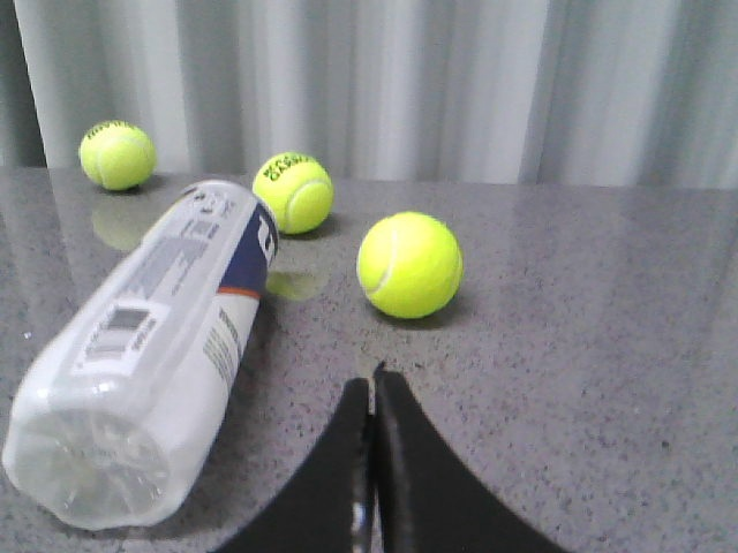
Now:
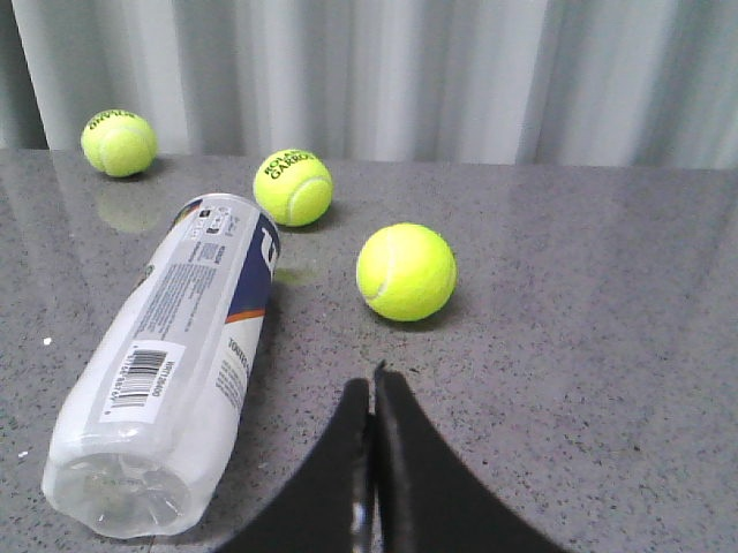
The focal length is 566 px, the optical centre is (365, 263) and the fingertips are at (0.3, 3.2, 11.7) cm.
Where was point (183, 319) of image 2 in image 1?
[170, 284]
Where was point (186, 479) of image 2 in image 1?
[164, 447]
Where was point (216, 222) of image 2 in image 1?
[210, 205]
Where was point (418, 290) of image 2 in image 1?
[422, 279]
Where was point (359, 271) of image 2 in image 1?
[360, 266]
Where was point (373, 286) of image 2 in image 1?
[374, 276]
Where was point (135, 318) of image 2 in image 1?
[119, 281]
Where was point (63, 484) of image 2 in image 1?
[27, 454]
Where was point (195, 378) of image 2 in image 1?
[180, 339]
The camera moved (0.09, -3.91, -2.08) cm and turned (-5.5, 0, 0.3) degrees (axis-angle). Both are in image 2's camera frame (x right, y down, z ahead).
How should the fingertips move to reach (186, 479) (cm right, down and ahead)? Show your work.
Match in image 1: (164, 447)
Lens distortion: small
Without the rotation = (164, 447) rotated by (5.5, 0, -0.3) degrees = (170, 390)
Disparity in y = 390 - 479 = -89 px
Pixels from centre = 390 - 263 = 127 px
Depth = (focal length · move down - pixels from centre · move ahead) / disparity = (566 · (-3.91) - 127 · (-2.08)) / (-89) = (-2213.06 - (-264.16)) / (-89) = -1948.9 / (-89) = 21.9 cm
Right of the camera = (x - centre x) · depth / focal length = (186 - 365) · 21.9 / 566 = -6.9 cm
Down from the camera = (y - centre y) · depth / focal length = (479 - 263) · 21.9 / 566 = 8.4 cm
From the fingertips = (right, down, depth) - fingertips = (-6.9, 8.4, 21.9) - (0.3, 3.2, 11.7) = (-7.2, 5.2, 10.2) cm
Between the fingers? no
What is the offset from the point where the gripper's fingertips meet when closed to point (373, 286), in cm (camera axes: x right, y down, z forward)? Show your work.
Match in image 1: (374, 276)
Lens distortion: small
Without the rotation = (374, 276) rotated by (5.5, 0, -0.3) degrees = (374, 222)
Disparity in y = 222 - 286 = -64 px
Pixels from centre = 222 - 263 = -41 px
Depth = (focal length · move down - pixels from centre · move ahead) / disparity = (566 · (-3.91) - (-41) · (-2.08)) / (-64) = (-2213.06 - 85.28) / (-64) = -2298.34 / (-64) = 35.9 cm
Right of the camera = (x - centre x) · depth / focal length = (373 - 365) · 35.9 / 566 = 0.5 cm
Down from the camera = (y - centre y) · depth / focal length = (286 - 263) · 35.9 / 566 = 1.5 cm
From the fingertips = (right, down, depth) - fingertips = (0.5, 1.5, 35.9) - (0.3, 3.2, 11.7) = (0.2, -1.7, 24.2) cm
Between the fingers? no
